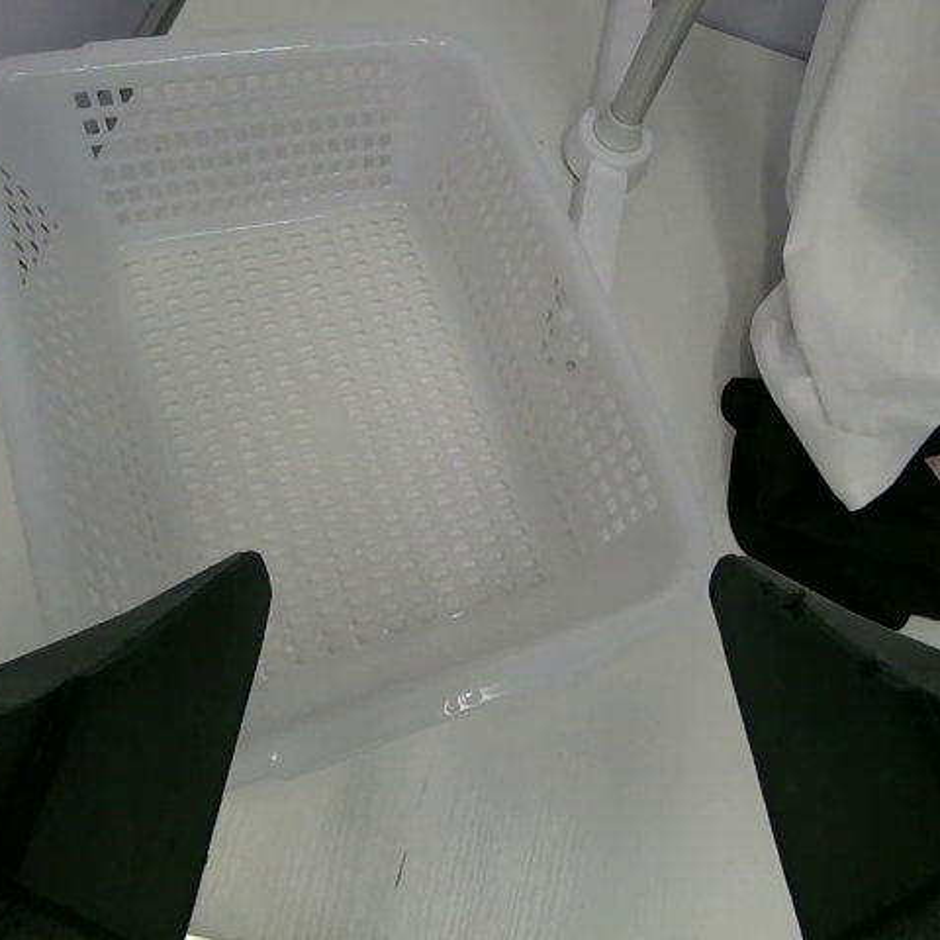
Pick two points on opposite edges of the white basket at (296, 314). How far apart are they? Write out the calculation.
Physical size ≈ 26.5 cm
Edges: (14, 467), (584, 257)
Size in pixels = √((584 - 14)² + (467 - 257)²) = 607 px
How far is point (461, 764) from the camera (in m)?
0.381
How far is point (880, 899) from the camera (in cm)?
8.8
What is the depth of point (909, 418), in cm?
43.2
